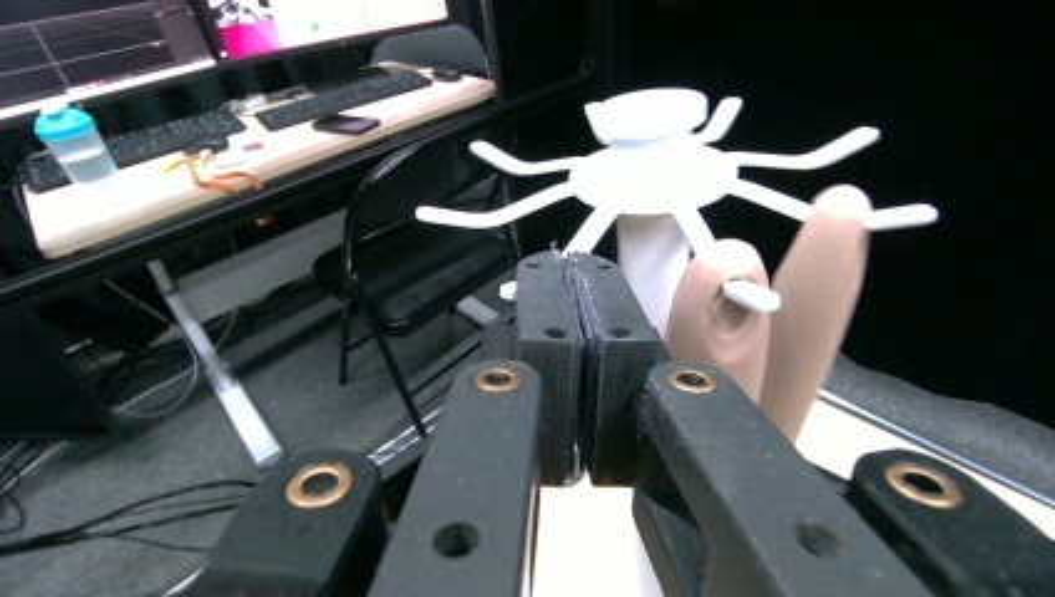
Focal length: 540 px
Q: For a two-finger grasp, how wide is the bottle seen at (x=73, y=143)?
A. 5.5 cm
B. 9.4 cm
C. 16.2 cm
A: B
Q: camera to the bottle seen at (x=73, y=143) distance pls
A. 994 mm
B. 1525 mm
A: A
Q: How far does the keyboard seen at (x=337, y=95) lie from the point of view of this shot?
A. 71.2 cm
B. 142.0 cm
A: B
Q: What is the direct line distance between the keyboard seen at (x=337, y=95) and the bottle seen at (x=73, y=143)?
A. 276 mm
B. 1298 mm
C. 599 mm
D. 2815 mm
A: C
